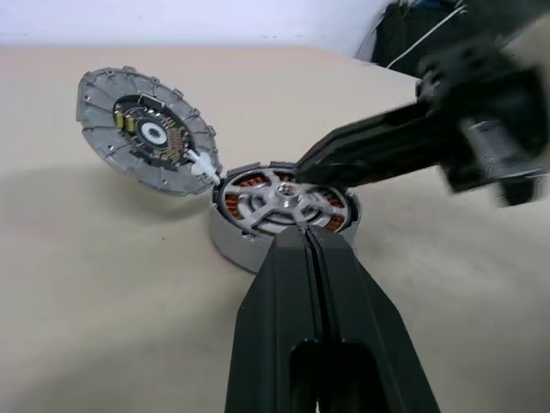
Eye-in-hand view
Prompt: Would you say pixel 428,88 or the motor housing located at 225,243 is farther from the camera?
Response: The motor housing located at 225,243.

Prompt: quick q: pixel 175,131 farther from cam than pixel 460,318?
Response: Yes.

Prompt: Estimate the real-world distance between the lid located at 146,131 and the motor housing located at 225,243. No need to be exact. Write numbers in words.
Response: Eight centimetres.

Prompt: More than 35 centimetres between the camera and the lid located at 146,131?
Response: No.

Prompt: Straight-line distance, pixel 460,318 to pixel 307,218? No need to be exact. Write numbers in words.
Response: Ten centimetres.

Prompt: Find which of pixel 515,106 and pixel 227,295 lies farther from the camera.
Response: Pixel 227,295.

